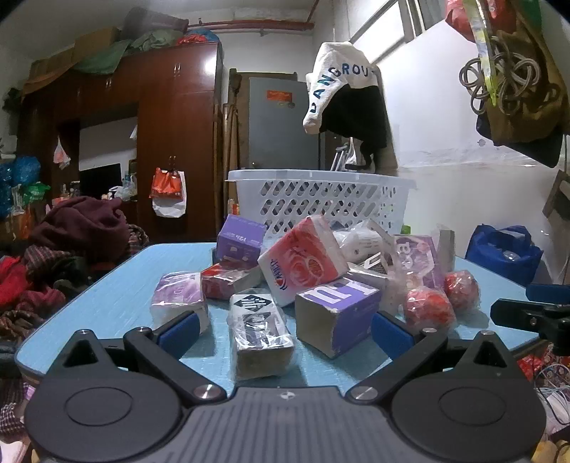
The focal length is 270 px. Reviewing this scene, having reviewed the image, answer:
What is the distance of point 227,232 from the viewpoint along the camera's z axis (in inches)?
11.15

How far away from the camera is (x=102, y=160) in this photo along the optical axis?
2.483 meters

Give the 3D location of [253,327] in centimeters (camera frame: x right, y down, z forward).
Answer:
(-1.9, 4.5, 15.6)

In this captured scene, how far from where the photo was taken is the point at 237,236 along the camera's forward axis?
28.4 centimetres

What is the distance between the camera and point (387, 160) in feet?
4.488

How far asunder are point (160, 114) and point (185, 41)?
845 mm

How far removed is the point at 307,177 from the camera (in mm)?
337

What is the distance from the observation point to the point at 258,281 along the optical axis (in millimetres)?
289

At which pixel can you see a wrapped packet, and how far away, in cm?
(260,331), 15.1 cm

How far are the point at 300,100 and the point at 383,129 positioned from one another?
5.316 ft

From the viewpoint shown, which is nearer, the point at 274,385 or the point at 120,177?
the point at 274,385

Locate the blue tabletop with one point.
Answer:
(107, 302)

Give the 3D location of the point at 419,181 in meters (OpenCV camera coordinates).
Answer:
(0.625, -0.333, 1.093)

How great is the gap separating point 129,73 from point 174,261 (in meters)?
2.774

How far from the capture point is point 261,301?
0.621ft

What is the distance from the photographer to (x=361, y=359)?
0.168m

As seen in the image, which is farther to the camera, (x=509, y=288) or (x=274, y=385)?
(x=509, y=288)

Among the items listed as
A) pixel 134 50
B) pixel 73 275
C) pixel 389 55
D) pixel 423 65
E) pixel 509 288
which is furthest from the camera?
pixel 134 50

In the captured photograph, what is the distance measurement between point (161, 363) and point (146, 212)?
8.586 ft
